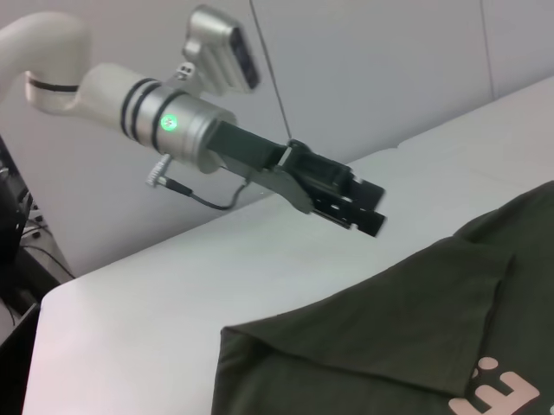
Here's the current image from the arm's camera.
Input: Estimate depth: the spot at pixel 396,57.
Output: 891 millimetres
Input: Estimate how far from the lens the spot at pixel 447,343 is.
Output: 423 millimetres
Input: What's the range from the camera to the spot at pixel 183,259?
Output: 739 millimetres
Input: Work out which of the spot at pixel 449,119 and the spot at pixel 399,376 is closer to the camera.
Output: the spot at pixel 399,376
